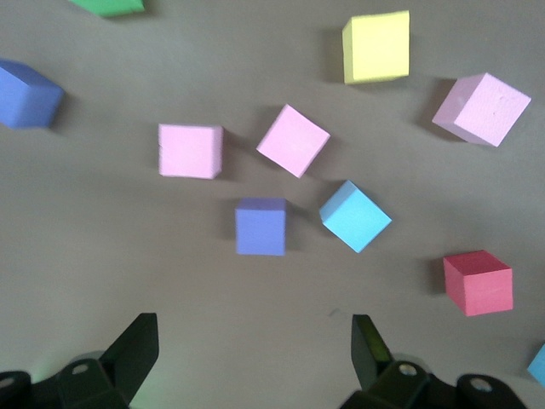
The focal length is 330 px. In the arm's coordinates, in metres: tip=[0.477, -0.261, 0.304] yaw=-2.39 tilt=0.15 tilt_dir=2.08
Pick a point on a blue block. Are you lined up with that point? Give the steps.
Blue block: pixel (356, 221)
Spot straight below the gripper: (274, 210)
Gap right in the picture ≈ 0.101 m
Gap up in the picture ≈ -0.014 m
Picture right, in the arm's axes = (cos(yaw), sin(yaw)) = (cos(-2.39), sin(-2.39)) = (-0.731, -0.683)
Picture up, in the arm's axes = (-sin(yaw), cos(yaw)) = (0.683, -0.731)
Move = gap right × picture right + gap up × picture up = 0.101 × (-0.731, -0.683) + (-0.014) × (0.683, -0.731) = (-0.083, -0.059) m
Target = tip + move = (0.477, -0.261) + (-0.083, -0.059) = (0.394, -0.320) m
Distance to move = √((-0.083)² + (-0.059)²) = 0.102 m
Lined up (within 0.02 m)? 0.102 ≥ 0.02, so no
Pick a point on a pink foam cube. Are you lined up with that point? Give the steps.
Pink foam cube: pixel (481, 106)
Spot straight below the gripper: (274, 210)
Gap right in the picture ≈ 0.234 m
Gap up in the picture ≈ 0.118 m
Picture right, in the arm's axes = (cos(yaw), sin(yaw)) = (cos(-2.39), sin(-2.39)) = (-0.731, -0.683)
Picture up, in the arm's axes = (-sin(yaw), cos(yaw)) = (0.683, -0.731)
Move = gap right × picture right + gap up × picture up = 0.234 × (-0.731, -0.683) + 0.118 × (0.683, -0.731) = (-0.090, -0.246) m
Target = tip + move = (0.477, -0.261) + (-0.090, -0.246) = (0.387, -0.507) m
Distance to move = √((-0.090)² + (-0.246)²) = 0.262 m
Lined up (within 0.02 m)? 0.262 ≥ 0.02, so no
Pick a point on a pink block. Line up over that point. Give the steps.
Pink block: pixel (478, 279)
Spot straight below the gripper: (274, 210)
Gap right in the picture ≈ 0.262 m
Gap up in the picture ≈ -0.094 m
Picture right, in the arm's axes = (cos(yaw), sin(yaw)) = (cos(-2.39), sin(-2.39)) = (-0.731, -0.683)
Picture up, in the arm's axes = (-sin(yaw), cos(yaw)) = (0.683, -0.731)
Move = gap right × picture right + gap up × picture up = 0.262 × (-0.731, -0.683) + (-0.094) × (0.683, -0.731) = (-0.256, -0.110) m
Target = tip + move = (0.477, -0.261) + (-0.256, -0.110) = (0.221, -0.371) m
Distance to move = √((-0.256)² + (-0.110)²) = 0.279 m
Lined up already (within 0.02 m)? 0.279 ≥ 0.02, so no
